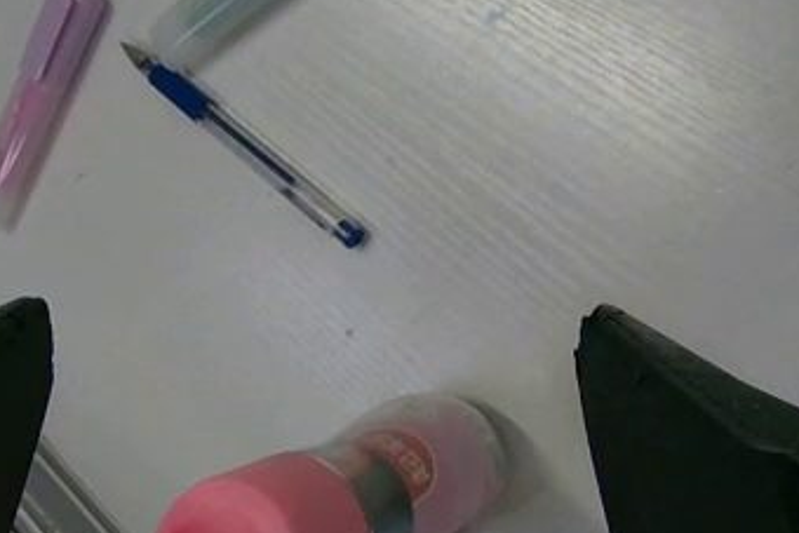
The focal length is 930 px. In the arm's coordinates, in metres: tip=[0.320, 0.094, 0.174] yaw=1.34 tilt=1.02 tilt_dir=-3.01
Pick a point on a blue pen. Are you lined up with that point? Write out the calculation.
Blue pen: at (177, 88)
Spot straight below the gripper: (587, 287)
Offset right in the picture ≈ -0.158 m
Offset up in the picture ≈ 0.075 m
Picture right, in the arm's axes = (cos(yaw), sin(yaw)) = (cos(1.34), sin(1.34)) = (0.229, 0.973)
Picture up, in the arm's axes = (-sin(yaw), cos(yaw)) = (-0.973, 0.229)
Move = offset right * picture right + offset up * picture up = -0.158 * (0.229, 0.973) + 0.075 * (-0.973, 0.229) = (-0.109, -0.137) m
Goal = tip + move = (0.320, 0.094) + (-0.109, -0.137) = (0.211, -0.043) m
Length of the move = sqrt((-0.109)^2 + (-0.137)^2) = 0.175 m
Lined up (within 0.02 m)? 0.175 >= 0.02, so no
